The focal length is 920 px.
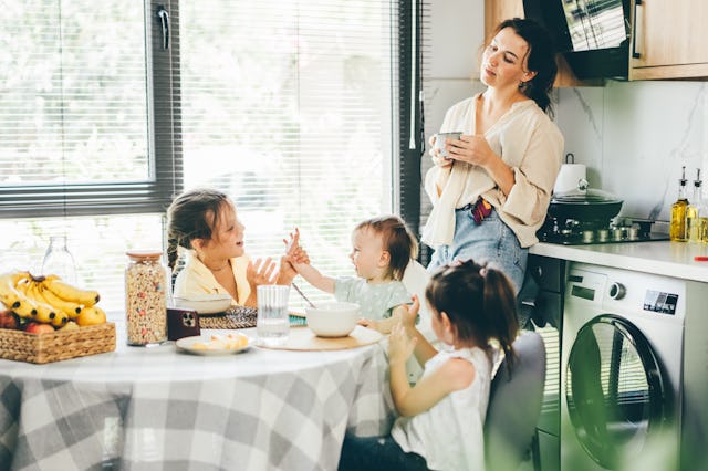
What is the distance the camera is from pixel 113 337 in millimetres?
2025

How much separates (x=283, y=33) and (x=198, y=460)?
7.36 ft

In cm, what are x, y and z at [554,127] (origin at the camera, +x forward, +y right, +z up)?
(309, 67, 36)

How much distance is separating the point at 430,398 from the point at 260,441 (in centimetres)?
44

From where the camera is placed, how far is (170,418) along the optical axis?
1.76 meters

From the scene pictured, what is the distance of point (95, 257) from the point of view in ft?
11.3

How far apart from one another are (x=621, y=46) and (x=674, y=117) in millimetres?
374

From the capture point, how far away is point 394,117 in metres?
3.83

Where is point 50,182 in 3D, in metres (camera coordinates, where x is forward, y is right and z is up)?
(3.36, -1.11, 0.19)

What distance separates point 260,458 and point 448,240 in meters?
1.52

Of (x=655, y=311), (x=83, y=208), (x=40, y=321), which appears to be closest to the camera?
(x=40, y=321)

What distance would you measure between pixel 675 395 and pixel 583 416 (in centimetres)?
46

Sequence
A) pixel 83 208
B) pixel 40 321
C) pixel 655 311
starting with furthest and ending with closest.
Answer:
pixel 83 208 > pixel 655 311 > pixel 40 321

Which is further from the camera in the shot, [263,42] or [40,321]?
[263,42]

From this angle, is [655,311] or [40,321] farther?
[655,311]

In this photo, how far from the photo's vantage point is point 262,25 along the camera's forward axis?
142 inches

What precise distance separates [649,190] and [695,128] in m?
0.31

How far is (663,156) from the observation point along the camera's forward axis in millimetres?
3361

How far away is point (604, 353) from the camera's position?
2.89 metres

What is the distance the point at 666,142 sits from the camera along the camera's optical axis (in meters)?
3.34

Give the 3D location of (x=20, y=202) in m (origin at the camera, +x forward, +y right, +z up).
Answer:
(3.30, -1.20, 0.12)

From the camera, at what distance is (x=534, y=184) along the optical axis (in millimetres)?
3041

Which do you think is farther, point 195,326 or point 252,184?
point 252,184
